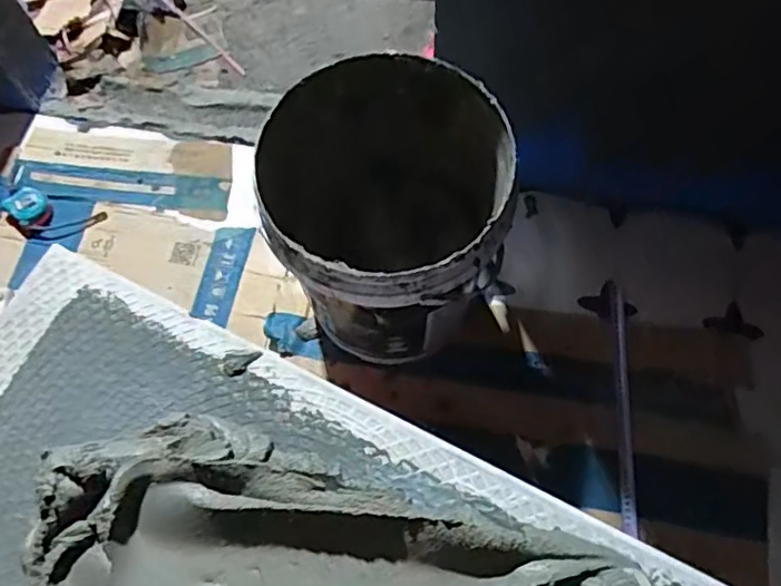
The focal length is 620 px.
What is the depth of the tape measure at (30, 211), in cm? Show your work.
Endpoints: (12, 192), (45, 230)
Actual size ≈ 8.9 cm
Apparent size = √((45 − 12)² + (230 − 192)²) = 50 px
Distance = focal length × actual size / apparent size = 620 × 8.9 / 50 = 110.4 cm
